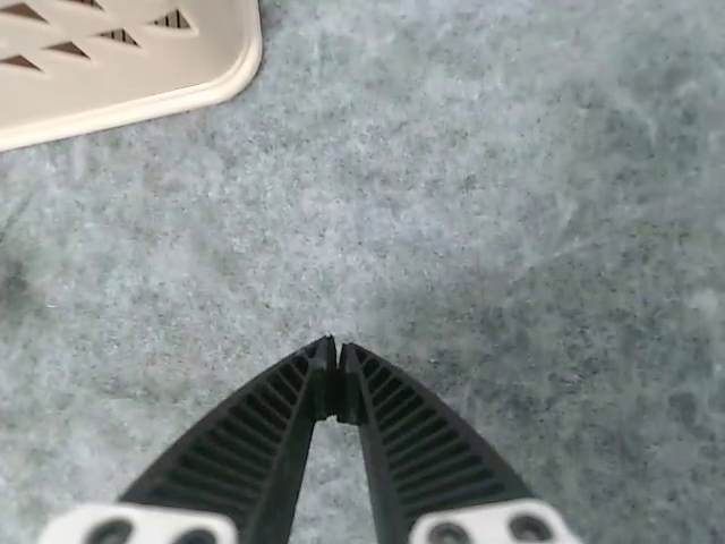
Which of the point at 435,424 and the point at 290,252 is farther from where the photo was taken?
the point at 290,252

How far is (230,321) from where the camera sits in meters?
0.157

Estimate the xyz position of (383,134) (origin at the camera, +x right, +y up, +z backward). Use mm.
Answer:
(3, 43, -161)

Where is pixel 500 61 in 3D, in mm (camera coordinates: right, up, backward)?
(39, 65, -157)

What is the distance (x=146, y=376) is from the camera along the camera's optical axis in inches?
6.23

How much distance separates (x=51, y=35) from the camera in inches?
5.19

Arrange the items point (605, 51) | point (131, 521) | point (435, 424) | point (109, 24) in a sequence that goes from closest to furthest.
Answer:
point (131, 521)
point (435, 424)
point (109, 24)
point (605, 51)

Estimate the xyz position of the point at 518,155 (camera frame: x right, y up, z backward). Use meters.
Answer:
(0.043, 0.034, -0.151)

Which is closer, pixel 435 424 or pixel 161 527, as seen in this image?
pixel 161 527

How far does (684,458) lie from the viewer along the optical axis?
0.416ft

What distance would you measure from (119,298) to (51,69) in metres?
0.070

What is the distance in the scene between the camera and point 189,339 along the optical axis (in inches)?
6.23

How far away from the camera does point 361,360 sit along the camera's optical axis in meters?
0.124

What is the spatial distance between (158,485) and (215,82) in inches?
5.19

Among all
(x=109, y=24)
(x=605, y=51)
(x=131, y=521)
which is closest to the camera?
(x=131, y=521)

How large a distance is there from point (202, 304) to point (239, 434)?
7.5cm

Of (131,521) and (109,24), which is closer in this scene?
(131,521)

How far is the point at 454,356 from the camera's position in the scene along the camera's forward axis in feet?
0.468

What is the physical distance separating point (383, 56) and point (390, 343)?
9.2 cm

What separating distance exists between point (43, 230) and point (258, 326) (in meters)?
0.086

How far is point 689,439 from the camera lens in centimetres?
12.8

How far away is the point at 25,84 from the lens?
0.151 m
